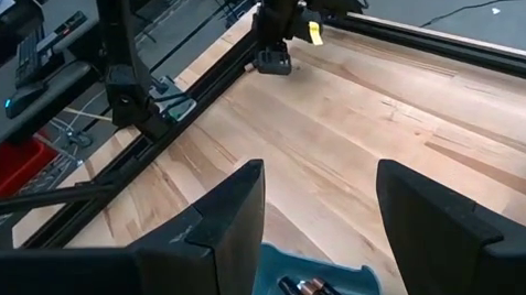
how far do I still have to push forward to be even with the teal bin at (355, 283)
184 millimeters.
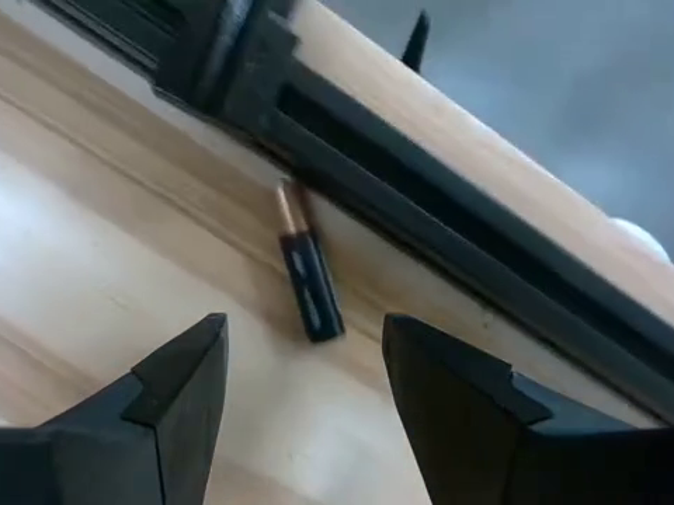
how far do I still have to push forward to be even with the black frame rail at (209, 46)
15 millimeters.
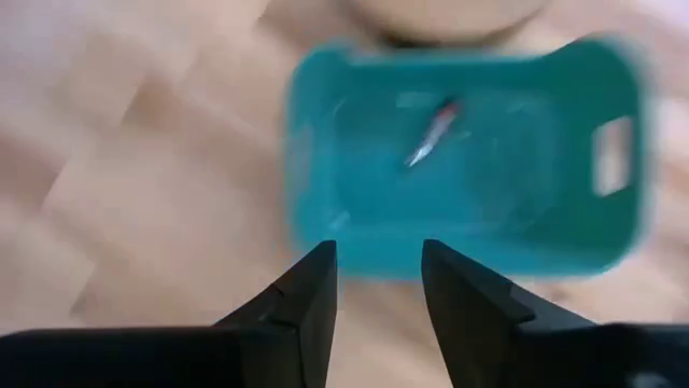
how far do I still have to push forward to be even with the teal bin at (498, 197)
95 millimeters.
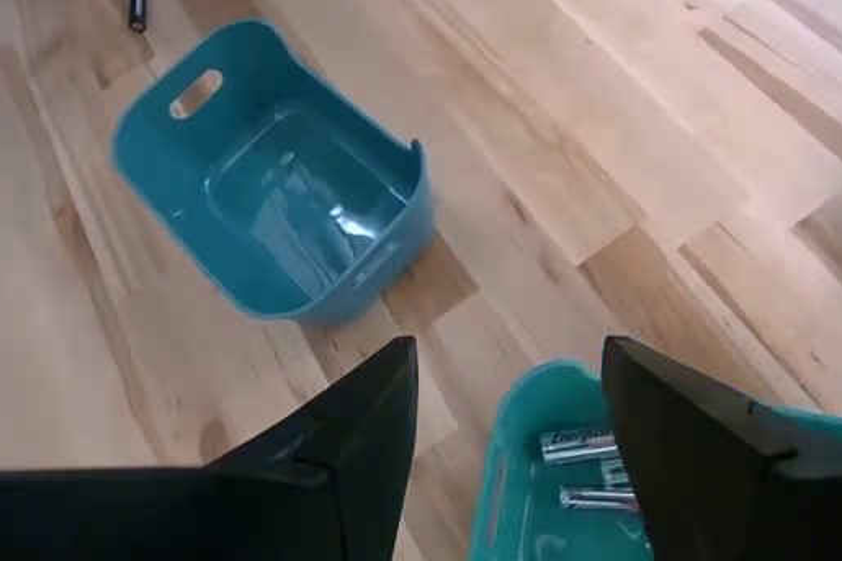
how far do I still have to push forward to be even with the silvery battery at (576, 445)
87 millimeters.
